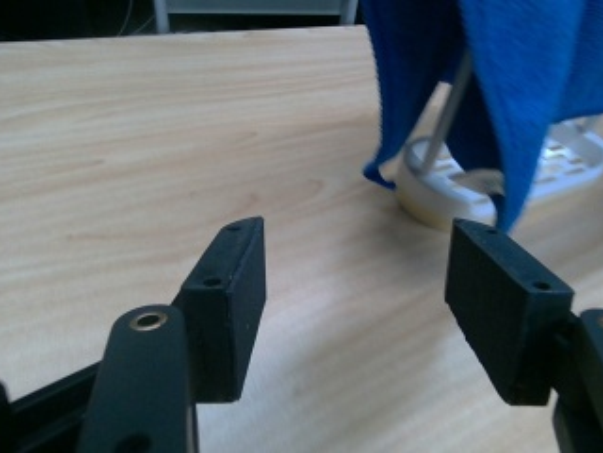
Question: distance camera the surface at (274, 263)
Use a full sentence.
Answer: The distance between the lens and the surface at (274, 263) is 209 millimeters.

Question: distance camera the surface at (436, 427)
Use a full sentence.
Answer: The distance between the lens and the surface at (436, 427) is 160 millimeters.

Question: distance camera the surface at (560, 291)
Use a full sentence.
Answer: The distance between the lens and the surface at (560, 291) is 69 millimeters.

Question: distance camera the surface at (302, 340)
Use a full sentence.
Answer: The distance between the lens and the surface at (302, 340) is 181 millimeters.

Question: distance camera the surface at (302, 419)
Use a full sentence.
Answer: The distance between the lens and the surface at (302, 419) is 158 millimeters.

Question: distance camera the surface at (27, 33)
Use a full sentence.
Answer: The distance between the lens and the surface at (27, 33) is 1395 millimeters.

